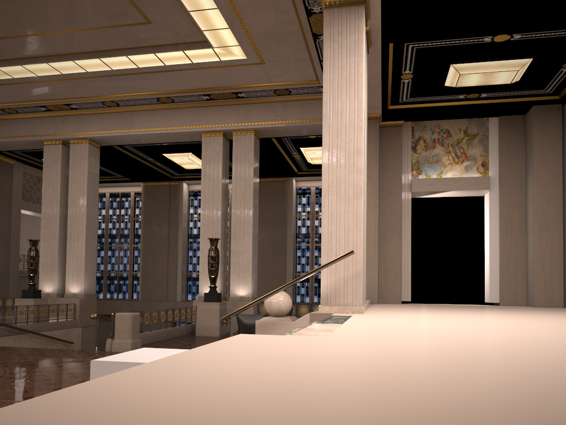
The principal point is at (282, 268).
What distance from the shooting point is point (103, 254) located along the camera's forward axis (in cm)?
2434

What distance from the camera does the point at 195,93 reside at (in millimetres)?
14732

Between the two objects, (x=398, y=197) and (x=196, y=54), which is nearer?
(x=196, y=54)

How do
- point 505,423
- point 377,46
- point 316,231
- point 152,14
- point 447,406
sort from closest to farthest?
point 505,423 → point 447,406 → point 377,46 → point 152,14 → point 316,231

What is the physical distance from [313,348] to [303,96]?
12884mm

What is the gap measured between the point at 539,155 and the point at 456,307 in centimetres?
497

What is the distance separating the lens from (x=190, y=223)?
23.5 metres

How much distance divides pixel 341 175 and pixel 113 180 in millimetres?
17945

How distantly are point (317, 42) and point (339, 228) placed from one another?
580cm

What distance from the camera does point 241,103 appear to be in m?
15.3

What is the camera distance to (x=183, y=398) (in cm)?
176

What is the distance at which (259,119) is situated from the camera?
595 inches

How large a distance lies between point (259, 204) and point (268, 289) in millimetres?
3887

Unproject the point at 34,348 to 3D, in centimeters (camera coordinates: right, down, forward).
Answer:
(-534, 173, 1047)

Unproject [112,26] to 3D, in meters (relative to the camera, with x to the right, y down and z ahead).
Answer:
(-4.00, -5.66, 11.41)

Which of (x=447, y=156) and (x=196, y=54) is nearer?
(x=196, y=54)

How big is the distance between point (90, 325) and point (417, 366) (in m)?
15.8

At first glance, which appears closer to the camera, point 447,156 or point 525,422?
point 525,422

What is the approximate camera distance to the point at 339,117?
326 inches

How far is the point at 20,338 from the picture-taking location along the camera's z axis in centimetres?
1339

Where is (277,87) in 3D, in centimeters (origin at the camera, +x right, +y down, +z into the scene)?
(-15, -528, 1424)

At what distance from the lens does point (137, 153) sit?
1876 centimetres

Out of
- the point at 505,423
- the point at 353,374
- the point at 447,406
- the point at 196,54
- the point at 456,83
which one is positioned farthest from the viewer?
the point at 196,54
